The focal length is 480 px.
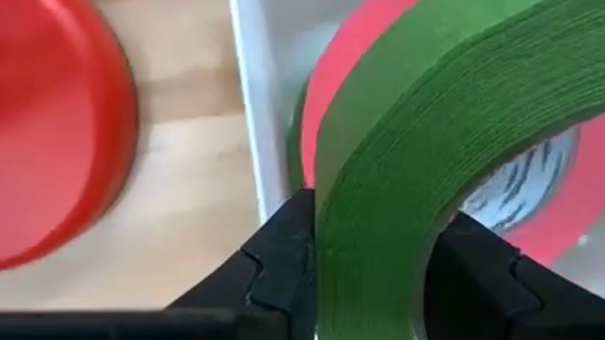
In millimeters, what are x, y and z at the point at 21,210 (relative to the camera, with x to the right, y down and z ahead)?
(-121, 17, 212)

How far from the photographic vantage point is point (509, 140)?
0.068 meters

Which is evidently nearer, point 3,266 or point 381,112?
point 381,112

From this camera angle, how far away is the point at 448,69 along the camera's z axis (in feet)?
0.206

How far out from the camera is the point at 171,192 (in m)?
0.235

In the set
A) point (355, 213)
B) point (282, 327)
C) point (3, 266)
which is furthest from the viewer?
point (3, 266)

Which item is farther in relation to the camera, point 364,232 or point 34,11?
point 34,11

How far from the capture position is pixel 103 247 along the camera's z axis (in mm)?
246

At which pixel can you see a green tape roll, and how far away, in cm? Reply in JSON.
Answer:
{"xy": [510, 89], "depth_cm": 6.4}

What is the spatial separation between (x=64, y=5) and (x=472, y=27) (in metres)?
0.187

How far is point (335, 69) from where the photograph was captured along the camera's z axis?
0.169 metres

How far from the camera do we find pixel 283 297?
2.44 inches

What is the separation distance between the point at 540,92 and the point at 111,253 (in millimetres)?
228

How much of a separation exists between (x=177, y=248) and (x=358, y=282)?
17.7 centimetres

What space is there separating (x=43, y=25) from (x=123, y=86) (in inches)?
1.52

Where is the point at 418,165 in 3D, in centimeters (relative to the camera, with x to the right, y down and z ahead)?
(1.7, -0.1, 7.1)

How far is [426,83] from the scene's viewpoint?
2.53 inches

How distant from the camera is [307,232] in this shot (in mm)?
83
